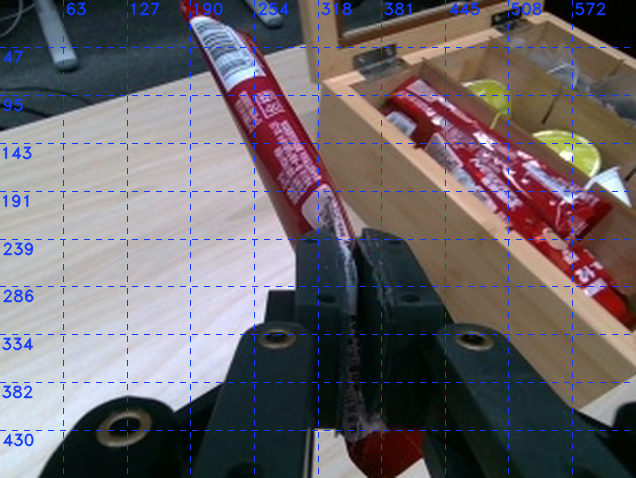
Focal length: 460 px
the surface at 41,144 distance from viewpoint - 35cm.
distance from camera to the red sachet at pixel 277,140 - 13cm.
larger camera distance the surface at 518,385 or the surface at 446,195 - The surface at 446,195.
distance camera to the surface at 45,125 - 36cm.
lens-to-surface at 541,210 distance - 25cm.
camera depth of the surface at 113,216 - 31cm.
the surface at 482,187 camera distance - 25cm.
